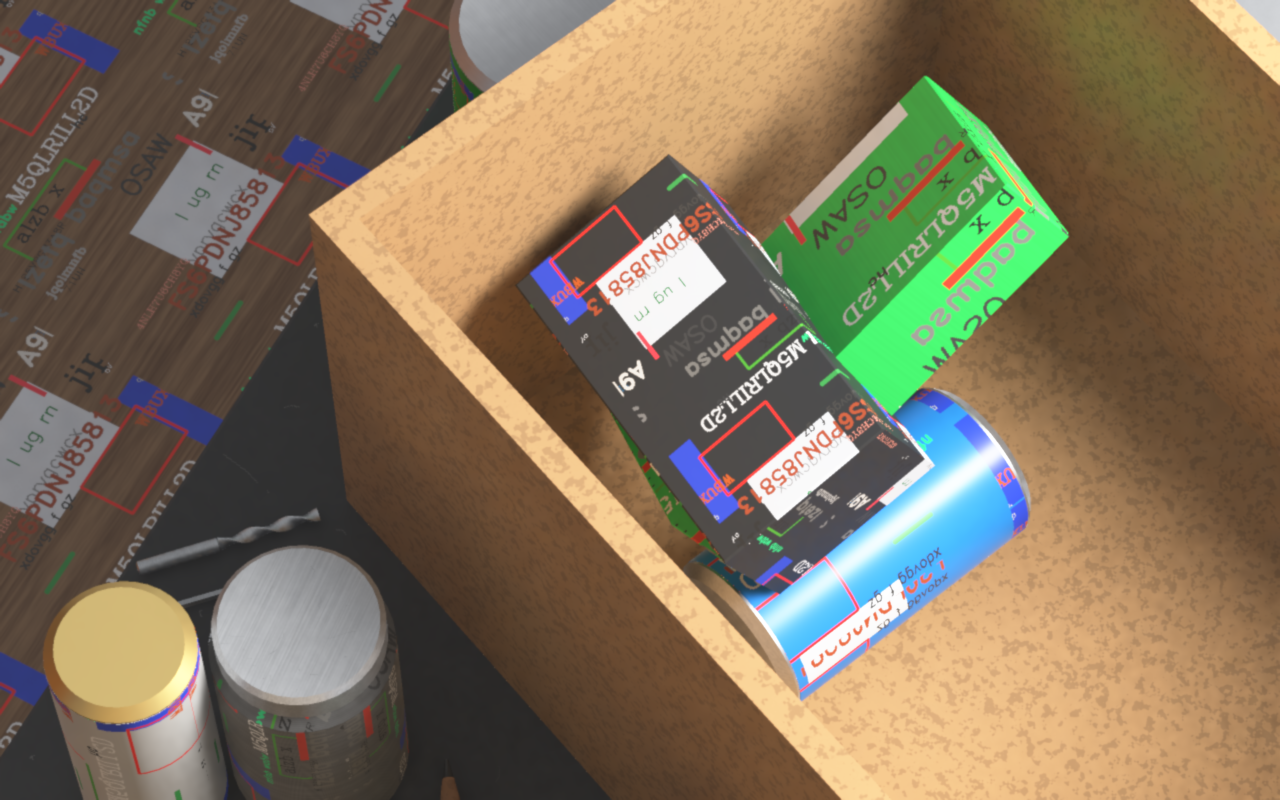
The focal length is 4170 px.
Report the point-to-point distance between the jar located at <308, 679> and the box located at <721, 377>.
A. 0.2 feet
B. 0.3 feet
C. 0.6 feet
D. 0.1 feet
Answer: C
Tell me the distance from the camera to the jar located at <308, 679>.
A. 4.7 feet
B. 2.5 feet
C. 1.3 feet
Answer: A
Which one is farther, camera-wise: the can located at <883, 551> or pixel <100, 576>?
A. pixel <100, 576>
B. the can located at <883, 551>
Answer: A
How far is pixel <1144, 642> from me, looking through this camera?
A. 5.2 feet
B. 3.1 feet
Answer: A
